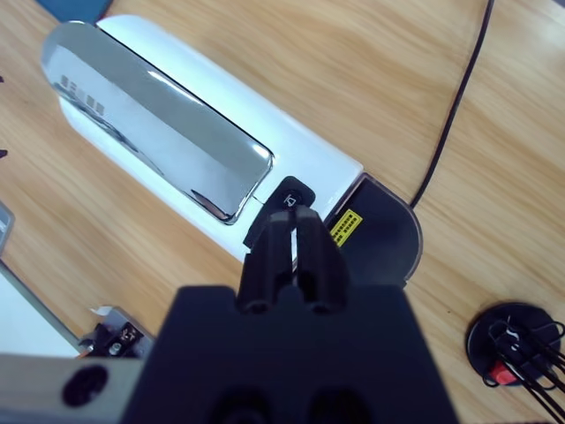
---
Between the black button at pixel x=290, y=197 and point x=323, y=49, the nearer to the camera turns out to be the black button at pixel x=290, y=197.
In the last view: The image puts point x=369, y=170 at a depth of 34 cm.
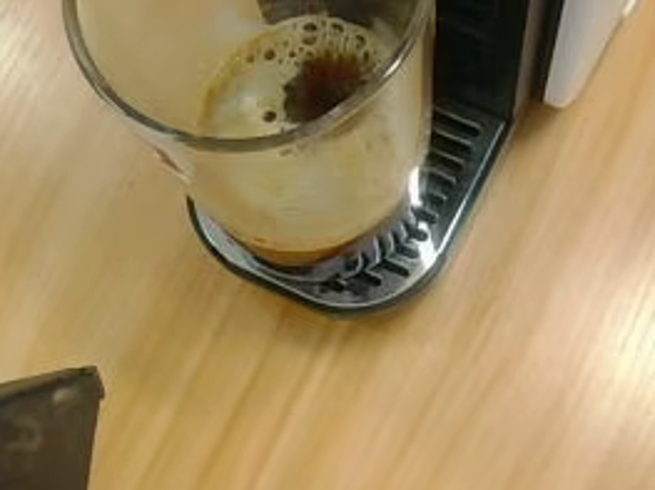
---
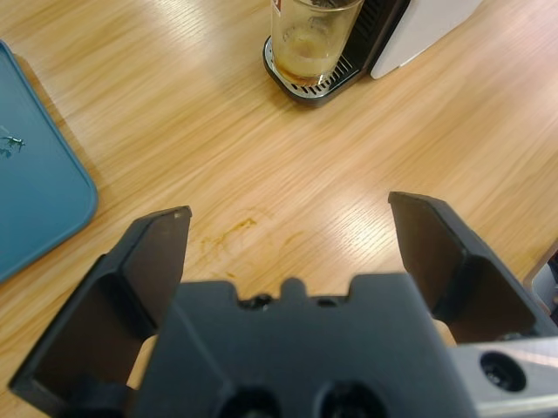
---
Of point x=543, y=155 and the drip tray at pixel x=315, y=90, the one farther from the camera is point x=543, y=155.
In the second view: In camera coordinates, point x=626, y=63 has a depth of 26 cm.
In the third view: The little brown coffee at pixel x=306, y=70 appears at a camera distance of 23 cm.
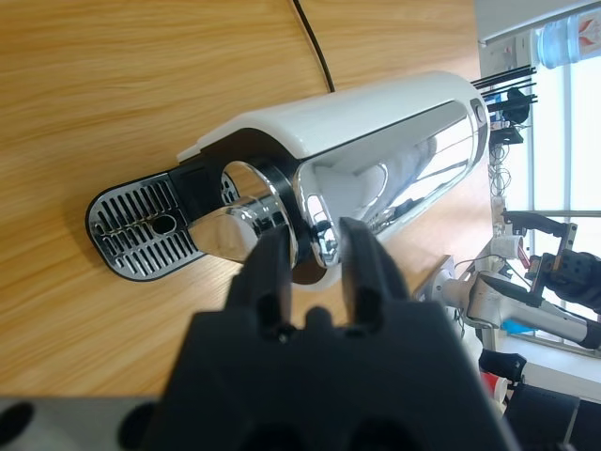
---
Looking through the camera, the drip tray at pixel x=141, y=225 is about 24 cm away.
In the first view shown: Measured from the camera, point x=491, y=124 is 31 cm away.
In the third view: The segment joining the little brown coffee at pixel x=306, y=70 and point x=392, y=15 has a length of 8 cm.
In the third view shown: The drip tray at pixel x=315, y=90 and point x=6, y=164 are 30 cm apart.
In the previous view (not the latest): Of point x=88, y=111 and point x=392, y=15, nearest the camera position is point x=392, y=15.
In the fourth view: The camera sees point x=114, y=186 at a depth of 22 cm.
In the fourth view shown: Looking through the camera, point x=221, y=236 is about 14 cm away.
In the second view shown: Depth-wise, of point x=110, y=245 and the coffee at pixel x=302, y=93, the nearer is the coffee at pixel x=302, y=93.
